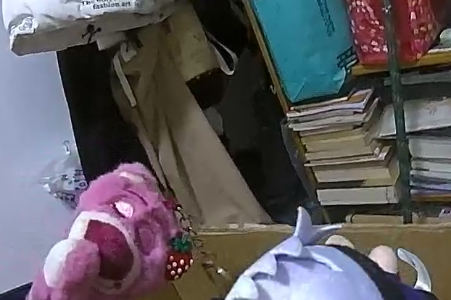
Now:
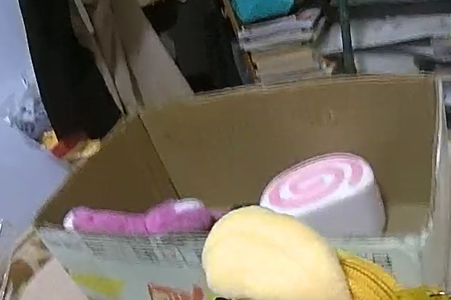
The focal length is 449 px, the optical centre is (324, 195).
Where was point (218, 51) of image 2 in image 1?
[267, 128]
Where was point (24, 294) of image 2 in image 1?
out of view
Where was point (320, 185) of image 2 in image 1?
out of view
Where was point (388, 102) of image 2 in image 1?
[440, 257]
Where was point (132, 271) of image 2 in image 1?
out of view
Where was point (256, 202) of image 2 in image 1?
out of view
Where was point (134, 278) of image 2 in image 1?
out of view
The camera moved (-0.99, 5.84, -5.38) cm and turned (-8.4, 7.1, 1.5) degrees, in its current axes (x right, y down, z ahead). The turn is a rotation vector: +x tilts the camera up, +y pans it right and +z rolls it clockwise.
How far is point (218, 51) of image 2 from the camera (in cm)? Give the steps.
In image 1: (267, 128)
Lens distortion: too large to triangulate
Estimated depth ≈ 114.3 cm
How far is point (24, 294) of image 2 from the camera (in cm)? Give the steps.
In image 1: out of view, so can't triangulate
Estimated depth ≈ 38.0 cm
